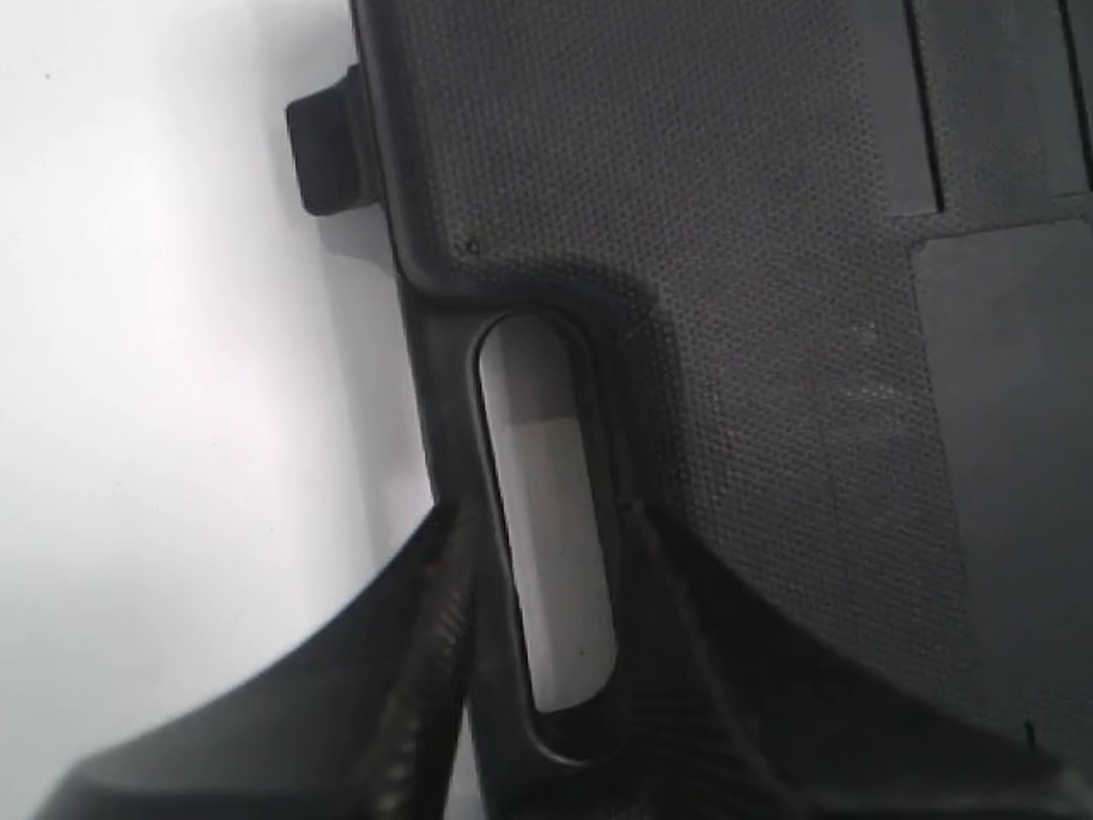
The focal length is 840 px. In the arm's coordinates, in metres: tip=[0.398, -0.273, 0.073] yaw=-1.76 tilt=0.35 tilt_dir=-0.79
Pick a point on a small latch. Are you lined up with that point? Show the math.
Small latch: pixel (327, 154)
Where the gripper would land: (490, 497)
Gap right in the picture ≈ -0.035 m
Gap up in the picture ≈ 0.077 m
Picture right, in the arm's axes = (cos(yaw), sin(yaw)) = (cos(-1.76), sin(-1.76)) = (-0.188, -0.982)
Picture up, in the arm's axes = (-sin(yaw), cos(yaw)) = (0.982, -0.188)
Move = gap right × picture right + gap up × picture up = -0.035 × (-0.188, -0.982) + 0.077 × (0.982, -0.188) = (0.082, 0.020) m
Goal = tip + move = (0.398, -0.273) + (0.082, 0.020) = (0.480, -0.253) m
Distance to move = √(0.082² + 0.020²) = 0.084 m
Lined up (within 0.02 m)? 0.084 ≥ 0.02, so no
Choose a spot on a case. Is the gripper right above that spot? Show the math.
Case: pixel (735, 257)
Where the gripper would land: (490, 497)
Gap right in the picture ≈ 0.050 m
Gap up in the picture ≈ 0.052 m
Picture right, in the arm's axes = (cos(yaw), sin(yaw)) = (cos(-1.76), sin(-1.76)) = (-0.188, -0.982)
Picture up, in the arm's axes = (-sin(yaw), cos(yaw)) = (0.982, -0.188)
Move = gap right × picture right + gap up × picture up = 0.050 × (-0.188, -0.982) + 0.052 × (0.982, -0.188) = (0.042, -0.059) m
Goal = tip + move = (0.398, -0.273) + (0.042, -0.059) = (0.440, -0.332) m
Distance to move = √(0.042² + (-0.059)²) = 0.072 m
Lined up (within 0.02 m)? 0.072 ≥ 0.02, so no
